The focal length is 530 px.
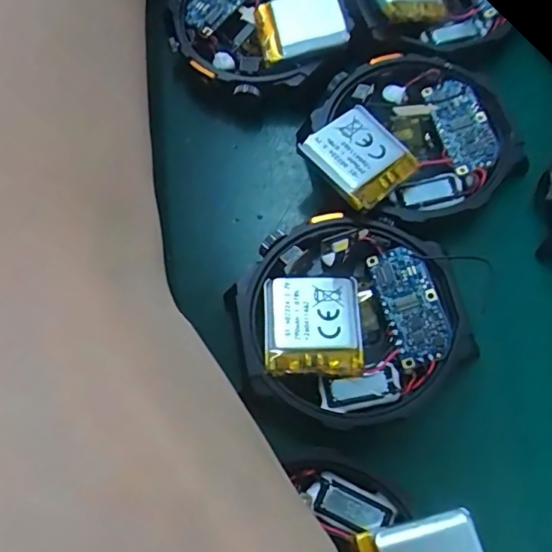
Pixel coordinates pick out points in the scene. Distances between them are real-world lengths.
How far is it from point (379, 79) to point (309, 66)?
0.76 inches

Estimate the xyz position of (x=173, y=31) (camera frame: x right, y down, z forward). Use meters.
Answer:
(-0.029, -0.070, 0.153)

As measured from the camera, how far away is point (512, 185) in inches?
5.25

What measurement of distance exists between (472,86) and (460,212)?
36 mm

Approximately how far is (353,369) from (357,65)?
0.263 ft

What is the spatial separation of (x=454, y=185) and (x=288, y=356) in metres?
0.06

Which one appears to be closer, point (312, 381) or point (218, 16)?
point (312, 381)

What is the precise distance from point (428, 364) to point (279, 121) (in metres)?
0.08

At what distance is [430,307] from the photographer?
0.390 feet

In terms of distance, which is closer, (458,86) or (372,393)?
(372,393)

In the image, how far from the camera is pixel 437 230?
0.417 ft

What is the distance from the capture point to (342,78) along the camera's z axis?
141 millimetres

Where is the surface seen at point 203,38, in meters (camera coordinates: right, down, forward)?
(-0.021, -0.068, 0.153)

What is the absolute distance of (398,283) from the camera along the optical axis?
123mm

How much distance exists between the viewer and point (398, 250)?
125 millimetres

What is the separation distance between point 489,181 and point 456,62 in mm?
37

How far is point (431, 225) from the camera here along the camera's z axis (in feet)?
0.42

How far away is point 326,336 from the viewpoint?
118 mm

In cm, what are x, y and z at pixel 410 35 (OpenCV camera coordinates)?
(3.7, -6.6, 14.6)

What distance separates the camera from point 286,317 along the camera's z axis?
0.388ft
